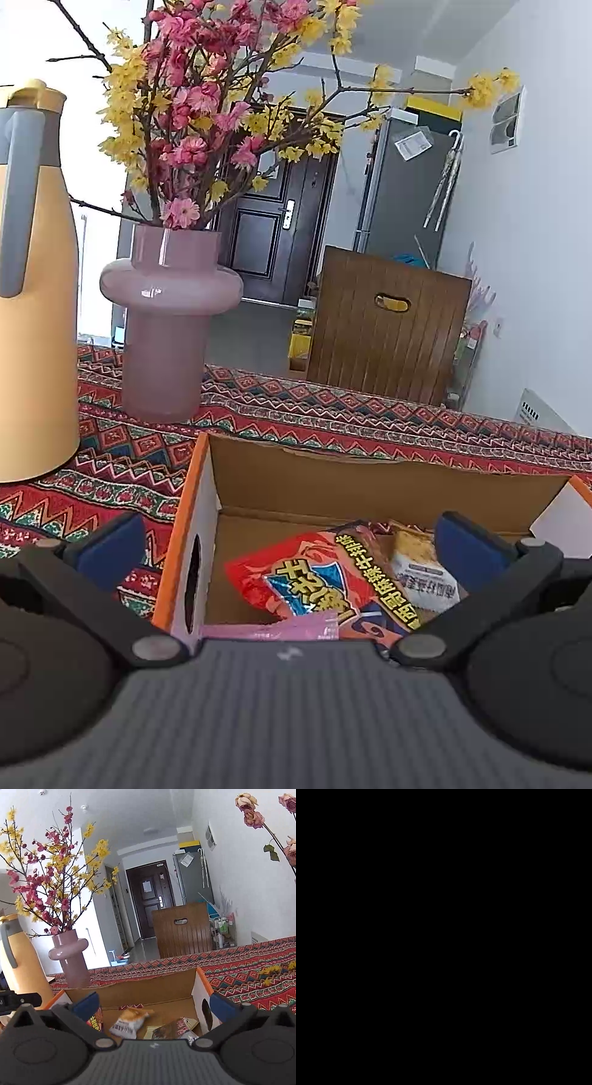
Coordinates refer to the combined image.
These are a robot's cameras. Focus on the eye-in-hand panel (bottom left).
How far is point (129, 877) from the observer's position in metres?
4.63

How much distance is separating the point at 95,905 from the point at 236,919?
2230mm

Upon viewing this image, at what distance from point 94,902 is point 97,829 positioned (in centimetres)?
161.8

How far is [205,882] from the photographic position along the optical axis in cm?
278.3

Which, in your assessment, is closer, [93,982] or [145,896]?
[93,982]

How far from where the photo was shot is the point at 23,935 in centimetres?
42.2

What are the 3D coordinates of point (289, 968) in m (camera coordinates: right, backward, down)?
(0.363, -0.318, 0.070)

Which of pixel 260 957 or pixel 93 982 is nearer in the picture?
pixel 260 957

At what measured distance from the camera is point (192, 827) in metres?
2.98

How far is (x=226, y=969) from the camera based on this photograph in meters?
0.43

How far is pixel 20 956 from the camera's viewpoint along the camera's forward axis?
0.38m

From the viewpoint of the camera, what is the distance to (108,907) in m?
3.32

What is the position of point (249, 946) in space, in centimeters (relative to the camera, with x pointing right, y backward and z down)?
(37.8, -55.3, 2.9)

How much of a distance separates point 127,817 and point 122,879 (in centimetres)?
186.1

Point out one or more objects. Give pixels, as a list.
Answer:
- dark packet (172,1030)

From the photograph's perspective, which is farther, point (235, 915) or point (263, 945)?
point (235, 915)

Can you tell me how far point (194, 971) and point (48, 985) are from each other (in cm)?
44.8

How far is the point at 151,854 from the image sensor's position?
13.841ft
